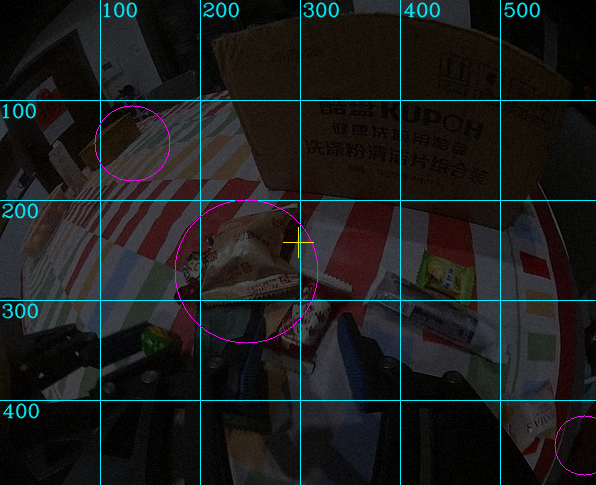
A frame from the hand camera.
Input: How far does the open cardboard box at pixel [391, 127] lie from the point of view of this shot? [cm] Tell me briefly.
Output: Close to 11.7 cm.
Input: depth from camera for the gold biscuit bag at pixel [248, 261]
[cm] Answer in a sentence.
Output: I'd say 13.5 cm.
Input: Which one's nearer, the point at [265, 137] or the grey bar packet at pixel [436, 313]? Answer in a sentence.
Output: The grey bar packet at pixel [436, 313] is in front.
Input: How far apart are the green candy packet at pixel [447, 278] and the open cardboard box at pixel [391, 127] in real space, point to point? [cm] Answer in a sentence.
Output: That's roughly 10.0 cm.
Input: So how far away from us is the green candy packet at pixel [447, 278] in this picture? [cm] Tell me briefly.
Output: Approximately 12.4 cm.
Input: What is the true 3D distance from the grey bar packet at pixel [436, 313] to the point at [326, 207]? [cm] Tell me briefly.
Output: roughly 12.1 cm
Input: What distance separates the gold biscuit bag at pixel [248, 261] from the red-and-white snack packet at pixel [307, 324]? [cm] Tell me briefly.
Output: Roughly 5.0 cm.
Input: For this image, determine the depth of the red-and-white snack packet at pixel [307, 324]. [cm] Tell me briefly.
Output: Maybe 12.2 cm.
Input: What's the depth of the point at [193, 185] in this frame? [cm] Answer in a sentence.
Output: The camera is 25.2 cm from the point at [193, 185].
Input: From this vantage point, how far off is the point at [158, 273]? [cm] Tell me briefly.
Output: 18.5 cm or so.
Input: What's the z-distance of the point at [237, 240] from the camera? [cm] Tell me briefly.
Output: Somewhere near 13.7 cm.
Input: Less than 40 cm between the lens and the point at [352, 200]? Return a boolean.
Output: true
